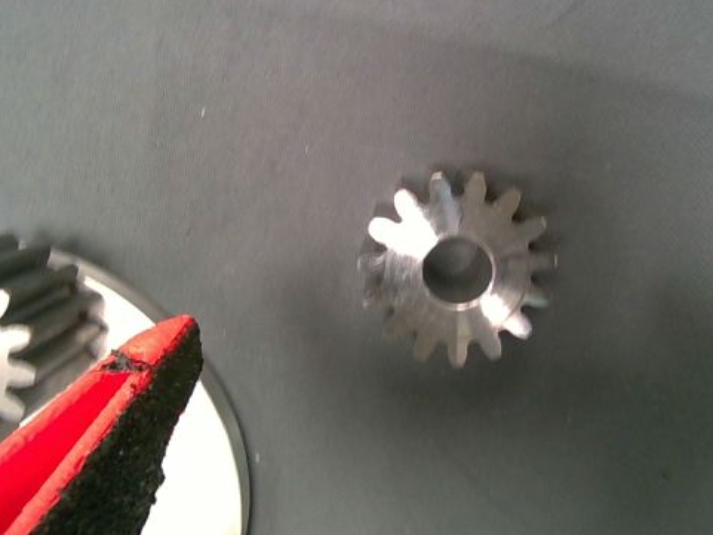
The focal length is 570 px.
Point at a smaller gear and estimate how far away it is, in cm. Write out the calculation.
Pixel: (454, 267)
Endpoints: (441, 342), (476, 172)
Size in the image = sqrt((476 - 441)**2 + (342 - 172)**2) = 174 px
Actual size ~ 3.8 cm
Depth = focal length * actual size / size in the image = 570 * 3.8 / 174 = 12.4 cm
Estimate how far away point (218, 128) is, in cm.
14.1
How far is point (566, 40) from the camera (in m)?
0.140
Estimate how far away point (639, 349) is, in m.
0.151
